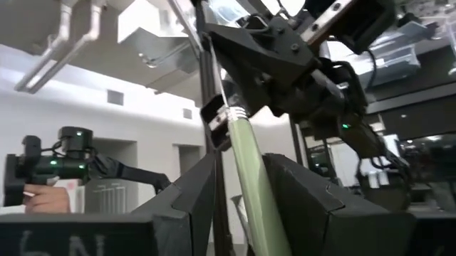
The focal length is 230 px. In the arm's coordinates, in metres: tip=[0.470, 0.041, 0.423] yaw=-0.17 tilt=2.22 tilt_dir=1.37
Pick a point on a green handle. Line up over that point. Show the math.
Green handle: at (249, 177)
Spot straight below the gripper: (248, 164)
Error right in the image ≈ -0.001 m
Error up in the image ≈ -0.007 m
Image right, in the arm's axes = (cos(yaw), sin(yaw)) = (cos(-0.17), sin(-0.17)) = (0.986, -0.169)
Image up, in the arm's axes = (-sin(yaw), cos(yaw)) = (0.169, 0.986)
Move = error right * image right + error up * image up = -0.001 * (0.986, -0.169) + (-0.007) * (0.169, 0.986) = (-0.002, -0.007) m
Goal = tip + move = (0.470, 0.041) + (-0.002, -0.007) = (0.468, 0.034) m
Distance to move = sqrt((-0.002)^2 + (-0.007)^2) = 0.007 m
Lined up before moving (within 0.02 m)? 0.007 < 0.02, so yes
